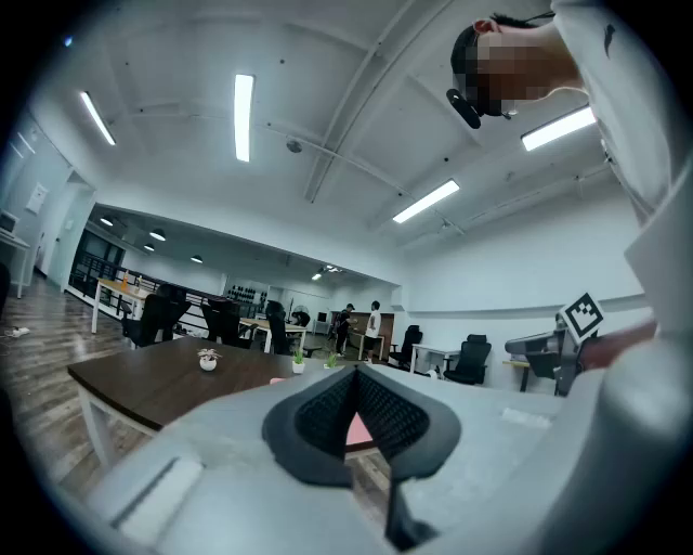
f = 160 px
(1) how far away is the mat at (357,430) from the spot at (469,302)
Answer in a sentence.
Solution: The distance separating the spot at (469,302) and the mat at (357,430) is roughly 3.02 m.
(2) When you look at this photo, can you tell me which of the two, the spot at (250,173) or the mat at (357,430), is positioned farther away from the camera that took it? Answer in a sentence.
Solution: Between the spot at (250,173) and the mat at (357,430), the one lying at greater depth is the spot at (250,173).
(3) How far away from the viewer does the spot at (278,309) sit? Answer in a sentence.
Solution: From the lens, the spot at (278,309) is about 1.69 m away.
(4) Quick one: the spot at (323,294) nearer the lens than the spot at (469,302)? True or false?
Solution: false
(5) Depth of the spot at (433,312) from the viewer? Answer in a sentence.
Solution: The spot at (433,312) appears at a camera distance of 3.22 m.
(6) From this vantage point, how far off is the spot at (220,366)? Answer in a sentence.
Solution: Relative to the camera, the spot at (220,366) sits at a depth of 0.52 m.
(7) Depth estimate for the spot at (337,185), please. Answer in a sentence.
Solution: Along the camera's viewing axis, the spot at (337,185) is 2.82 m out.
(8) Measure the spot at (250,173) to the spot at (337,185), straight line. Answer in a sentence.
Solution: The segment joining the spot at (250,173) and the spot at (337,185) has a length of 1.84 m.
